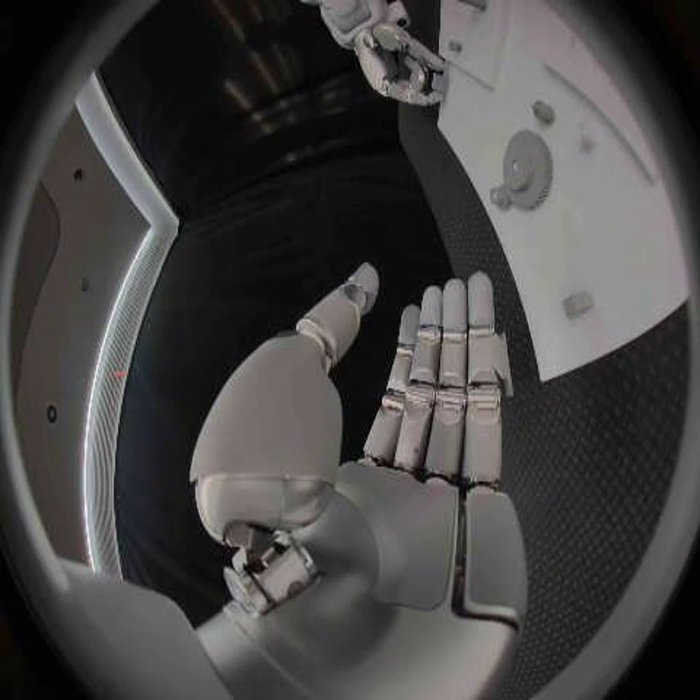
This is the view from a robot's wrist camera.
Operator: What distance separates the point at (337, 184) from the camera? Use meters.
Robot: ~0.993m.
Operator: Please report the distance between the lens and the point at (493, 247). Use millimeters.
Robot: ~197mm.
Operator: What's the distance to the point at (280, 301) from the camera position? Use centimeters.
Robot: ~77.4cm.
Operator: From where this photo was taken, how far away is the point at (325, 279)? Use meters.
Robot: ~0.785m.
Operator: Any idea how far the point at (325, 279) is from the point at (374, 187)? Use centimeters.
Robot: ~56.2cm.
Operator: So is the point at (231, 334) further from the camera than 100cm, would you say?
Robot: No.
